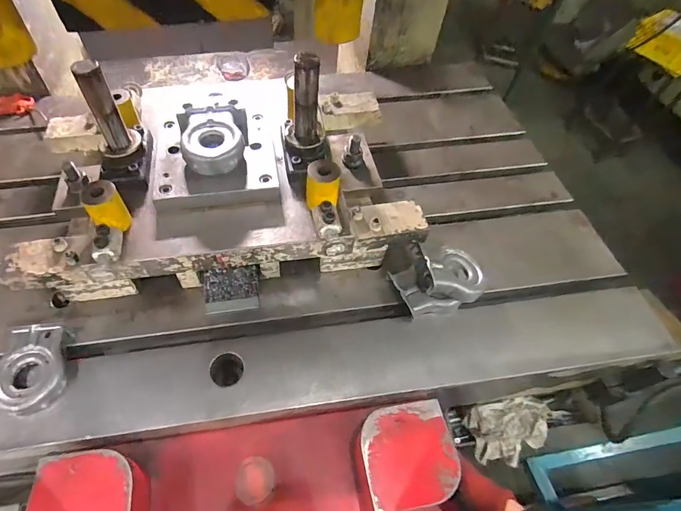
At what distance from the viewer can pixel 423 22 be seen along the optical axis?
39.33 inches

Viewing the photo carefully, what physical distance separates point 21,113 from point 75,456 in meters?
0.821

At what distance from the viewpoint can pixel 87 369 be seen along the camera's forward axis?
0.556 m

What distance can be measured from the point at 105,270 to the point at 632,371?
81.2 cm

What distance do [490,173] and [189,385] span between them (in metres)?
0.710

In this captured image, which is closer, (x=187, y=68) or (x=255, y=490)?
(x=255, y=490)

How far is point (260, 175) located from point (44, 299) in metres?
0.414

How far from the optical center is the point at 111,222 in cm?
55.2

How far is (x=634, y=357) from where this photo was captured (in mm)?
668

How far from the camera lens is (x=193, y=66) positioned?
151.3 cm

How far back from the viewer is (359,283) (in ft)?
2.242

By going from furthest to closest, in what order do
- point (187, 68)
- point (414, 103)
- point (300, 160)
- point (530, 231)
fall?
1. point (187, 68)
2. point (414, 103)
3. point (530, 231)
4. point (300, 160)

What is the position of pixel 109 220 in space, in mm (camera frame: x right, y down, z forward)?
(-343, -52, 548)

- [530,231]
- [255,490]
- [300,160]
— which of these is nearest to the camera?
[255,490]

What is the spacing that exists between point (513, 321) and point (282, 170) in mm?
464

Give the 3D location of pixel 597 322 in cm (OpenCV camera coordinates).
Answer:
(41.3, 10.9, 69.1)

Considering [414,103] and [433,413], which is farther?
[414,103]

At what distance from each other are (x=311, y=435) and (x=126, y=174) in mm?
505

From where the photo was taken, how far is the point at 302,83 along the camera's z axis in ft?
1.901

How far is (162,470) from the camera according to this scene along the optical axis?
0.525 metres

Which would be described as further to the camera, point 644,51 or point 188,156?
point 644,51

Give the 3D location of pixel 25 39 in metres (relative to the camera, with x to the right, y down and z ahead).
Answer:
(-0.307, -0.210, 0.351)

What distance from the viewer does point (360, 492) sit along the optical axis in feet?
1.853
